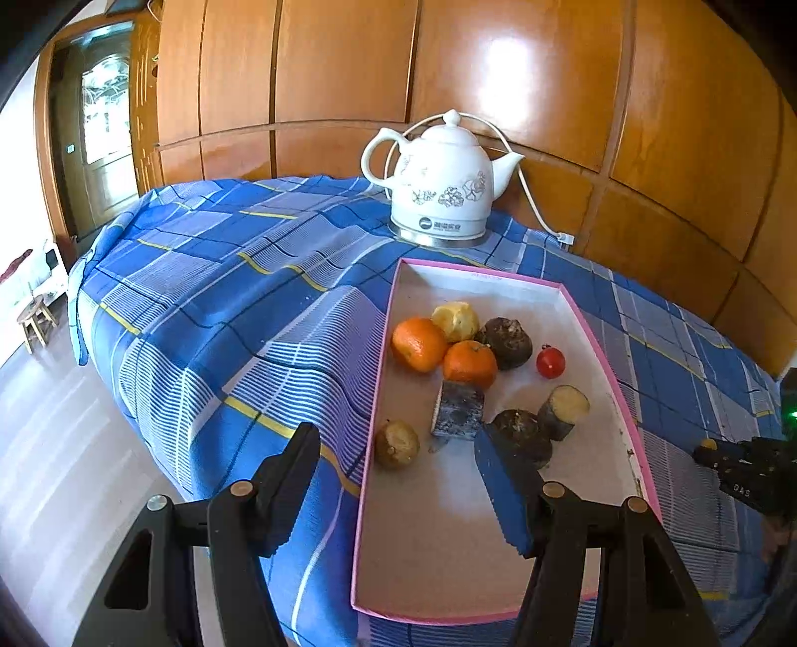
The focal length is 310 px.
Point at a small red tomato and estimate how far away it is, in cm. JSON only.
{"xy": [550, 362], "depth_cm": 22.7}
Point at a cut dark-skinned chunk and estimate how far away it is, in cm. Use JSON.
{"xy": [458, 408], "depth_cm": 17.2}
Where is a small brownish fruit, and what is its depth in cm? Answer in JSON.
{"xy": [396, 443], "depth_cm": 16.3}
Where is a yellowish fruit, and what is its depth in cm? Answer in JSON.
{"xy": [455, 321], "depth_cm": 23.8}
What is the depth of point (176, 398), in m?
0.191
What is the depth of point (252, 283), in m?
0.309
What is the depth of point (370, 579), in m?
0.125
